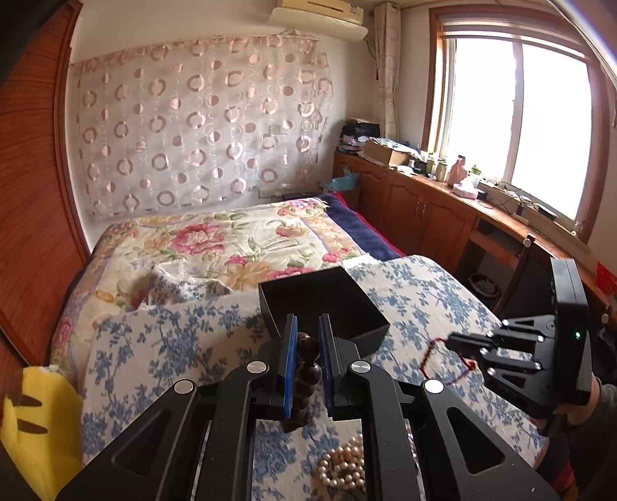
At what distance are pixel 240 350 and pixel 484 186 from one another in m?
1.764

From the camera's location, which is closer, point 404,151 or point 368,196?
point 404,151

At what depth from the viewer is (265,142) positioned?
184.4 cm

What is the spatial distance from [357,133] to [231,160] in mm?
1147

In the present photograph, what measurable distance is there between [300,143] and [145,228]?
1.492 meters

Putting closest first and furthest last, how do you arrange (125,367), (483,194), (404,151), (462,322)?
(125,367) → (462,322) → (483,194) → (404,151)

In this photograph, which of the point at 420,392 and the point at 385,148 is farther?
the point at 385,148

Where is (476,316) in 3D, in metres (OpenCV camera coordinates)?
(0.311, 0.099, 0.352)

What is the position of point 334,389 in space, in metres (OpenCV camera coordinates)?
(0.009, 0.043, 0.072)

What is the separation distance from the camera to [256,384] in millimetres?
72

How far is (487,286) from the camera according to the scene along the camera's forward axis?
1322mm

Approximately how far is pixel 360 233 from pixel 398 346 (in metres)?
0.945

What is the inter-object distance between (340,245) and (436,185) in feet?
2.890

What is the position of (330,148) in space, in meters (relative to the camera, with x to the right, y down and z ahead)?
(0.218, -1.113, 2.116)

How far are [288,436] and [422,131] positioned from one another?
2.182 m

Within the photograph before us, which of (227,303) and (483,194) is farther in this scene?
(483,194)

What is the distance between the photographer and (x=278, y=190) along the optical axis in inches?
83.40

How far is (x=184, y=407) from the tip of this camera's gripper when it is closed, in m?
0.084

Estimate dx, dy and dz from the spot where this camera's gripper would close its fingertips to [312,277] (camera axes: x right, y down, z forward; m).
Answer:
(0.006, -0.014, 0.212)

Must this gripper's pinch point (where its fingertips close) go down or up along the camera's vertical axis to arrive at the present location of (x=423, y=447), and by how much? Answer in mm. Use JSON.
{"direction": "down", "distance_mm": 22}

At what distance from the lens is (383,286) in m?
0.413

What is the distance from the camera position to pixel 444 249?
1.334m

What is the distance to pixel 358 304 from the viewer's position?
1.062 feet

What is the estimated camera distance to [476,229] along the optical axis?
1.090 meters

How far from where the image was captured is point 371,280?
16.67 inches

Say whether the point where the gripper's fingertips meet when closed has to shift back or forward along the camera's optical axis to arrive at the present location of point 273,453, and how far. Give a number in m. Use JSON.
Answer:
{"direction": "forward", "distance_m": 0.050}

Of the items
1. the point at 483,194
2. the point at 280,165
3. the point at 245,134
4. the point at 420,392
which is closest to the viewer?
the point at 420,392
